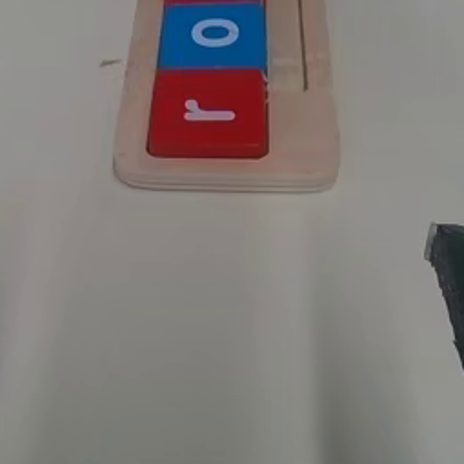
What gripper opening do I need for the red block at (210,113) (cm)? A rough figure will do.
3
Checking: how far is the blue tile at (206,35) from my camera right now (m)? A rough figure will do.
0.21
